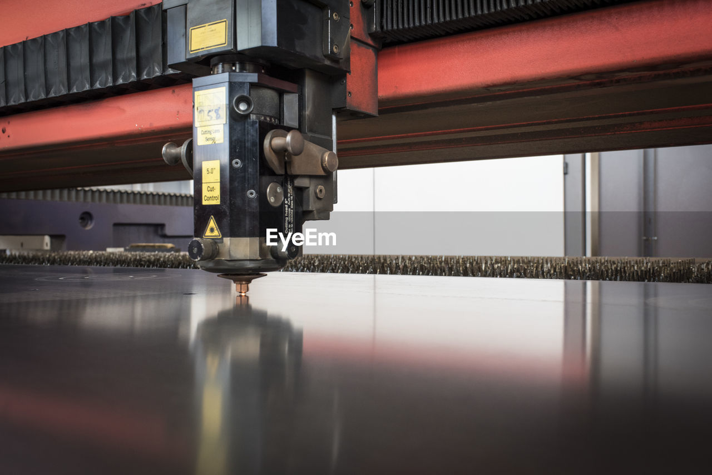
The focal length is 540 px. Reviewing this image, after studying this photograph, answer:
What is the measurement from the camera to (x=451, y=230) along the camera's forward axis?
310 centimetres

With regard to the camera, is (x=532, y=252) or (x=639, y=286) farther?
(x=532, y=252)

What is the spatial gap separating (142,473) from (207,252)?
1.45 ft

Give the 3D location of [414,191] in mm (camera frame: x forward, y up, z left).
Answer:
(3232, 276, -349)

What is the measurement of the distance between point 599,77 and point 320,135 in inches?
18.6

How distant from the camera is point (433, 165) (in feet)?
10.5

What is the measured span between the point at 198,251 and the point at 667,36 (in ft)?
2.47

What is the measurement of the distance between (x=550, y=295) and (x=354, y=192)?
2495 millimetres

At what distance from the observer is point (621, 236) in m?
3.69

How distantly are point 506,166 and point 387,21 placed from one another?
2191 mm

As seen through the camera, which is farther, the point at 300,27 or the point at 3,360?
the point at 300,27

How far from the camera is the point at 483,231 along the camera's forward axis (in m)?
3.03

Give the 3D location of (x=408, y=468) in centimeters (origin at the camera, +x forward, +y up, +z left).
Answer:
(25, -11, -2)

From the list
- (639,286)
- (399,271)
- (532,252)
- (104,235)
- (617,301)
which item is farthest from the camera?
(104,235)

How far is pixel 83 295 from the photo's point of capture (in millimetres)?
1006

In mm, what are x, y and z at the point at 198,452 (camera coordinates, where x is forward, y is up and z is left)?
(262, -105, 77)

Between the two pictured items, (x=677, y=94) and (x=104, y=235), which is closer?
(x=677, y=94)

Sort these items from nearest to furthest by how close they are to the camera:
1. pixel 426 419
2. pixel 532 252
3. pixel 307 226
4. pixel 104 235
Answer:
pixel 426 419 → pixel 532 252 → pixel 307 226 → pixel 104 235

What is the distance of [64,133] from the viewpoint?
1566mm

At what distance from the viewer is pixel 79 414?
32 cm

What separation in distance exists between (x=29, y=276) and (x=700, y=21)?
5.45 feet

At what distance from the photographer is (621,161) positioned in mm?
3799

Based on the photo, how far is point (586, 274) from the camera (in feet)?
5.15
